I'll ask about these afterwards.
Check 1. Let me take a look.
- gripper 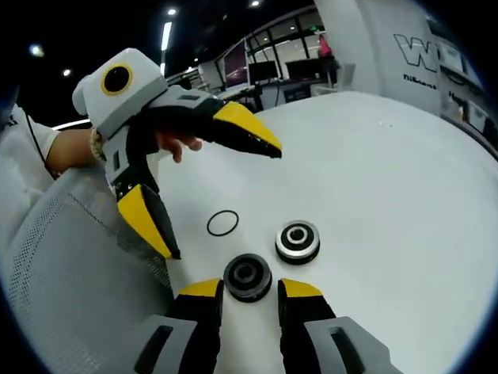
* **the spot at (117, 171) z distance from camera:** 89 mm
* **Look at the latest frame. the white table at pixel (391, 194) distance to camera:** 167 mm
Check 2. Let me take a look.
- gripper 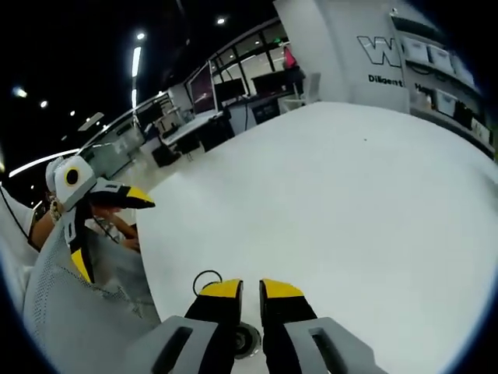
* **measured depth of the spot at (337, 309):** 124 mm
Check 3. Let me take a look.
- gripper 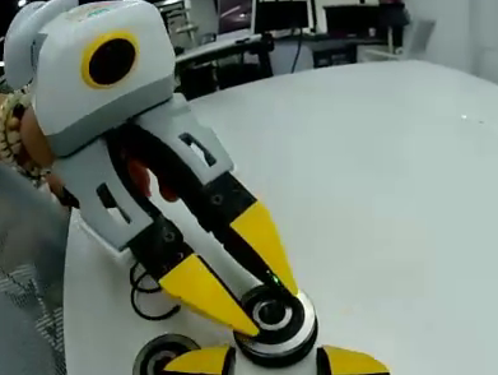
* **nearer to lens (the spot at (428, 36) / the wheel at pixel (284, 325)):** the wheel at pixel (284, 325)
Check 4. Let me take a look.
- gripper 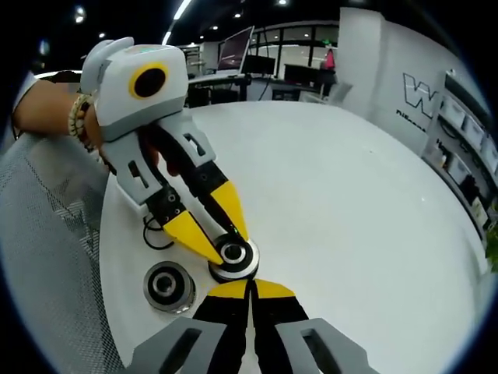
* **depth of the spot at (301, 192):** 212 mm
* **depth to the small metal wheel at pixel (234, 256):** 121 mm
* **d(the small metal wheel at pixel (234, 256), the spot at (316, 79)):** 2552 mm
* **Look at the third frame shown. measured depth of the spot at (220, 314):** 105 mm
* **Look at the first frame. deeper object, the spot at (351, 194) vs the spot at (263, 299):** the spot at (351, 194)
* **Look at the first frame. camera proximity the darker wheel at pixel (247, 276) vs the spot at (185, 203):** the darker wheel at pixel (247, 276)
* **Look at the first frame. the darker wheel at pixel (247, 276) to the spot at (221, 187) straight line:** 178 mm
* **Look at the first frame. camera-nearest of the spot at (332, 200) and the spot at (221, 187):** the spot at (332, 200)
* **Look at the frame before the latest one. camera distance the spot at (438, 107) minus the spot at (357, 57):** -1524 mm
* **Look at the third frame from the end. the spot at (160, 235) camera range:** 294 mm
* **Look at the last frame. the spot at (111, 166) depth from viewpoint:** 89 mm
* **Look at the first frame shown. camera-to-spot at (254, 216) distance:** 208 mm
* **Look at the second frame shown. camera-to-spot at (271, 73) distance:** 2384 mm
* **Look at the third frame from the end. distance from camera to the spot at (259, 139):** 543 mm
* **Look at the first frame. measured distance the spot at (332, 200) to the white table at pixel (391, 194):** 92 mm
